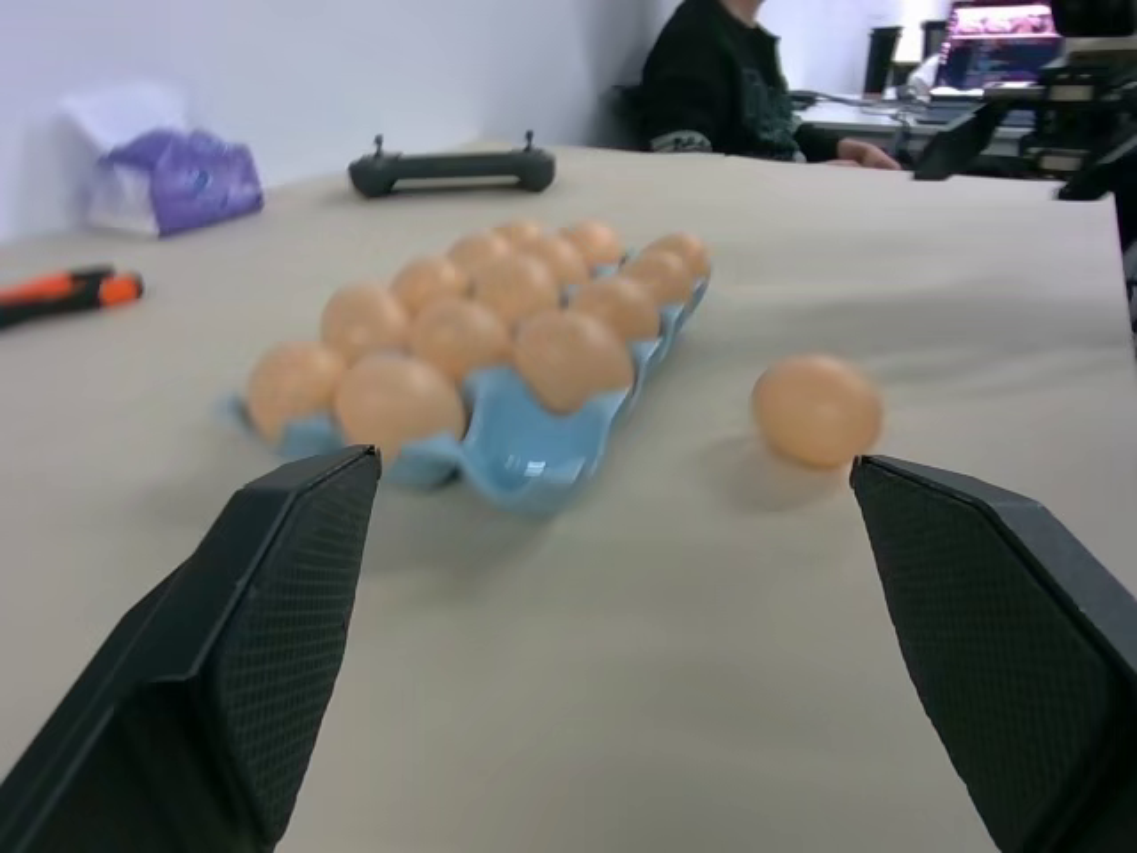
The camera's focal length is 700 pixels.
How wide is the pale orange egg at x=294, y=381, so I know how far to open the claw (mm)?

Close to 37 mm.

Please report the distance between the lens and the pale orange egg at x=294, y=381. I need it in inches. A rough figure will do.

Approximately 10 in.

